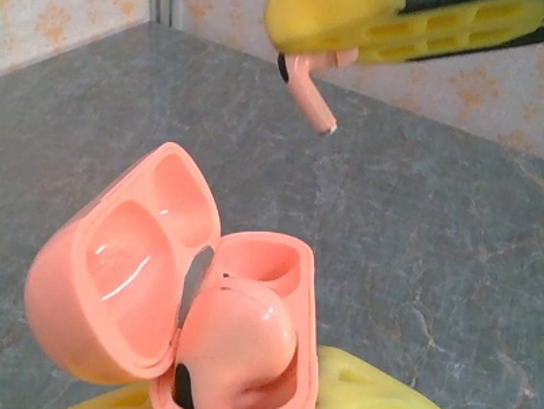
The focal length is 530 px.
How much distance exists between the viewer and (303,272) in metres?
0.097

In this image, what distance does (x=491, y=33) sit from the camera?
14.1cm

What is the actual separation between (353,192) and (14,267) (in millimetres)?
312

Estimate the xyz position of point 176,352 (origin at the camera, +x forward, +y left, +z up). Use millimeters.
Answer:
(67, 12, -19)

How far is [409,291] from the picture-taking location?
16.93 inches

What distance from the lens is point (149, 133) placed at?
56.1 centimetres

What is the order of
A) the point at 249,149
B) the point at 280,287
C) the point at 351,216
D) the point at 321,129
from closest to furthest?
1. the point at 280,287
2. the point at 321,129
3. the point at 351,216
4. the point at 249,149

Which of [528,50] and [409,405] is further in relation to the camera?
[528,50]

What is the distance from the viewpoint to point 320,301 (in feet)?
1.341

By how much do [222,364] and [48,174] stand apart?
471mm

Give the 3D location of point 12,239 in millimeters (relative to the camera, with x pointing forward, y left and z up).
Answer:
(414, 210, -28)

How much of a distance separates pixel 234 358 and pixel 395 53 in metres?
0.114

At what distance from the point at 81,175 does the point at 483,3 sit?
43.6 centimetres

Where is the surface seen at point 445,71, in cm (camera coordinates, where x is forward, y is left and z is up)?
(68.1, -21.6, 16.7)

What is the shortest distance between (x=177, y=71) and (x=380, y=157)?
29.1 centimetres

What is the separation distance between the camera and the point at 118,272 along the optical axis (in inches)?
2.69

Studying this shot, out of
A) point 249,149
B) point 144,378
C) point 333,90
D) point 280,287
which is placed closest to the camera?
point 144,378

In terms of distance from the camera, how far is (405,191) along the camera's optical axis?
539 millimetres

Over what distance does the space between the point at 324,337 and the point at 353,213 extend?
15.1 cm

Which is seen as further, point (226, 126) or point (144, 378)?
point (226, 126)

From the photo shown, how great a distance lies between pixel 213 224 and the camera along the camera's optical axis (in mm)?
104

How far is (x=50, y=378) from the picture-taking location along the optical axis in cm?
32.5

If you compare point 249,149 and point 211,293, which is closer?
point 211,293
